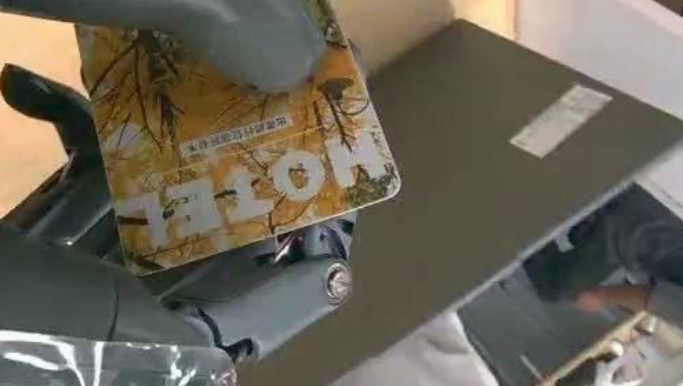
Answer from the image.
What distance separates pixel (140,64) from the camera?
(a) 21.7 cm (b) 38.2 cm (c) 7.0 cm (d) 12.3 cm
(d)
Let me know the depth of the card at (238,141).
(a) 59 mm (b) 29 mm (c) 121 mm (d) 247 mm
(c)
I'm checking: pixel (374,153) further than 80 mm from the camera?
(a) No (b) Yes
(b)
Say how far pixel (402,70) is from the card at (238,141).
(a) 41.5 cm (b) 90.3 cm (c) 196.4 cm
(a)
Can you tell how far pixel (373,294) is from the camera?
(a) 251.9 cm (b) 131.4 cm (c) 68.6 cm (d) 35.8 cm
(d)
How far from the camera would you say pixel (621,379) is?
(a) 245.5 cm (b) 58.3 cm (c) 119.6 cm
(a)
